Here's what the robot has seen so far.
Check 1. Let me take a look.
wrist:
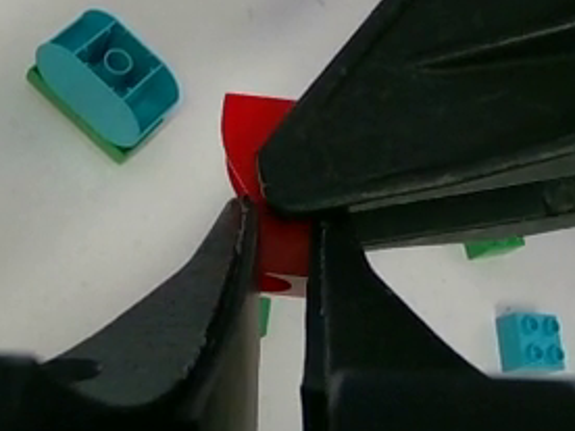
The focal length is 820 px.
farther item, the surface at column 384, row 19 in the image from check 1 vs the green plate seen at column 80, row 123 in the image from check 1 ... the green plate seen at column 80, row 123 in the image from check 1
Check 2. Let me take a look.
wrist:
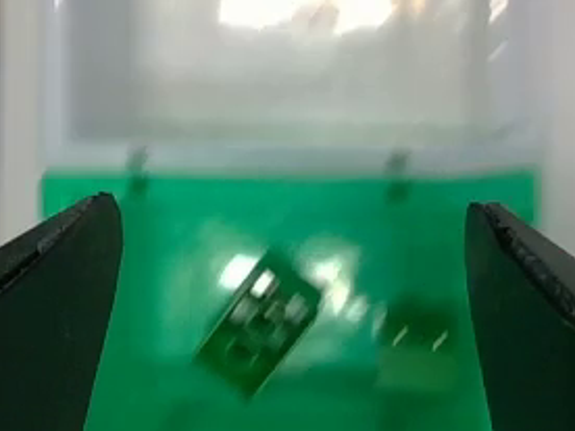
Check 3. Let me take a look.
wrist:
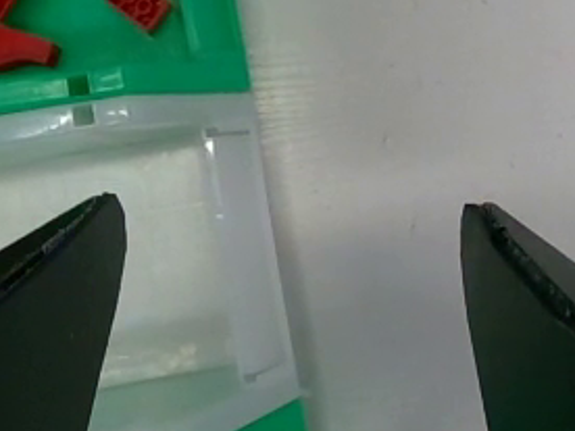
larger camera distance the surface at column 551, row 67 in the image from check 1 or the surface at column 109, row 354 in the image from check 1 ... the surface at column 551, row 67 in the image from check 1
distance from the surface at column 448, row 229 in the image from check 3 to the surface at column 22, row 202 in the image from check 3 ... 0.181 meters
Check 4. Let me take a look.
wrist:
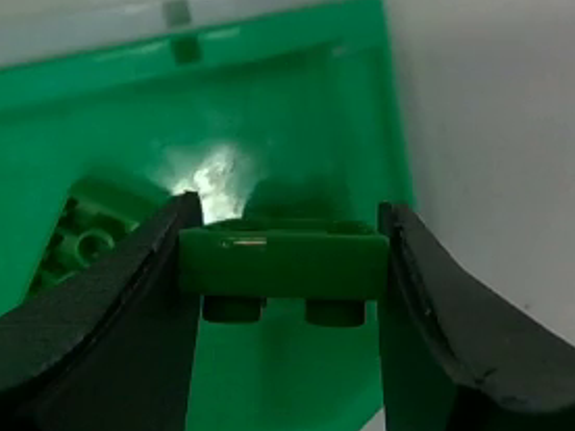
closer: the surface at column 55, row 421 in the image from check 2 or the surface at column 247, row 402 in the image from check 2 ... the surface at column 55, row 421 in the image from check 2
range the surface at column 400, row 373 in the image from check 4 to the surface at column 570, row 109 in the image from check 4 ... 0.207 meters
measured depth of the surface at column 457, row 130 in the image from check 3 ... 0.352 meters
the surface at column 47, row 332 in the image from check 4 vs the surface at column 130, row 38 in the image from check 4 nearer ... the surface at column 47, row 332 in the image from check 4
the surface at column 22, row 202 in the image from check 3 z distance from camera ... 0.346 meters
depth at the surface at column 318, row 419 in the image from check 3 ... 0.355 meters
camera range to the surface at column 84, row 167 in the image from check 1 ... 0.405 meters
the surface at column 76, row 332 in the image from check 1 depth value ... 0.379 meters
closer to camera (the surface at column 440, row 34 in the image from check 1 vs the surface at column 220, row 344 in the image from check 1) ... the surface at column 220, row 344 in the image from check 1
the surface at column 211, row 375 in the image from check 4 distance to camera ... 0.265 meters
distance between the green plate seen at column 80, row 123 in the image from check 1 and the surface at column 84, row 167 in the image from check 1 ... 0.022 meters
